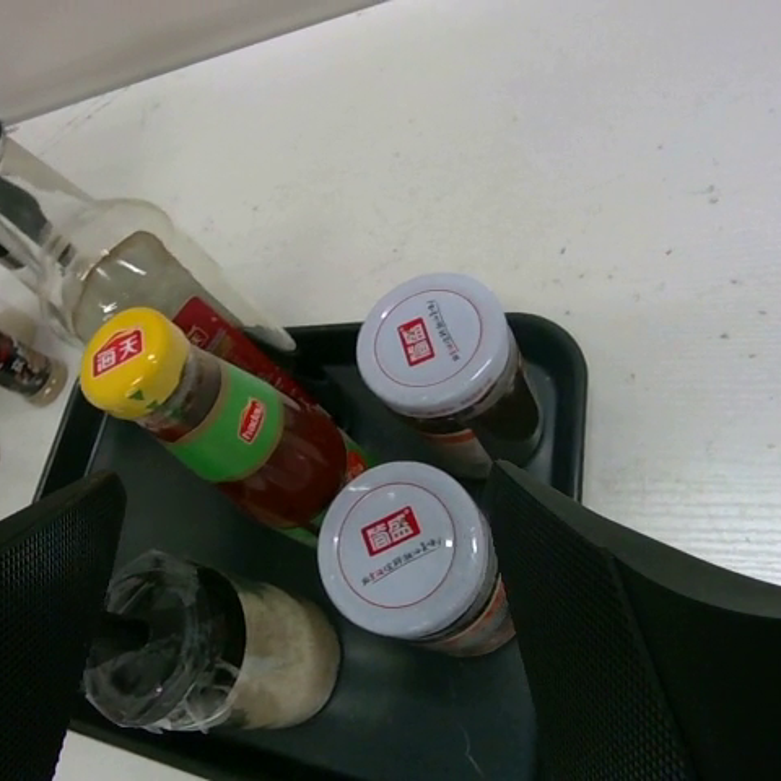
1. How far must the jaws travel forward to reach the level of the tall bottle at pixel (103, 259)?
About 3.9 inches.
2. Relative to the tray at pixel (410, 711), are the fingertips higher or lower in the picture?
Higher.
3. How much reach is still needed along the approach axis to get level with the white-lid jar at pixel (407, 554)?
About 0.8 inches.
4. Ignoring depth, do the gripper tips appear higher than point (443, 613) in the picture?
Yes.
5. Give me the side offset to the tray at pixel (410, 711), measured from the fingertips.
Right 1.7 inches.
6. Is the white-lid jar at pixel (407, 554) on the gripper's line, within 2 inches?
No.
